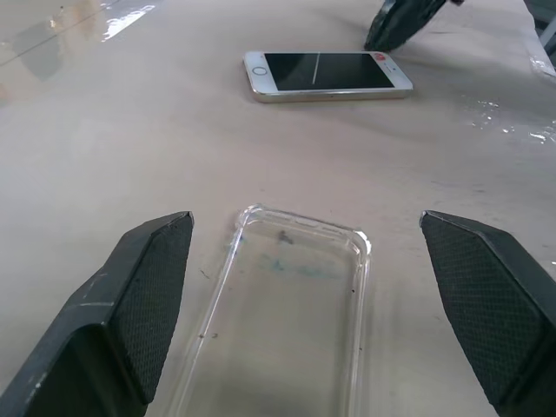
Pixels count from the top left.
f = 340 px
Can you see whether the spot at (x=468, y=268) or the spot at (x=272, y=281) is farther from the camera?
spot at (x=272, y=281)
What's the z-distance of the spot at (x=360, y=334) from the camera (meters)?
0.125
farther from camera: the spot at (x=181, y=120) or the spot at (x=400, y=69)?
spot at (x=400, y=69)
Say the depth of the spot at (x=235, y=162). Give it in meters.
0.173
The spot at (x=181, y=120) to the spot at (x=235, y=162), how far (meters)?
0.045
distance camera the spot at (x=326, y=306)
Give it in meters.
0.131
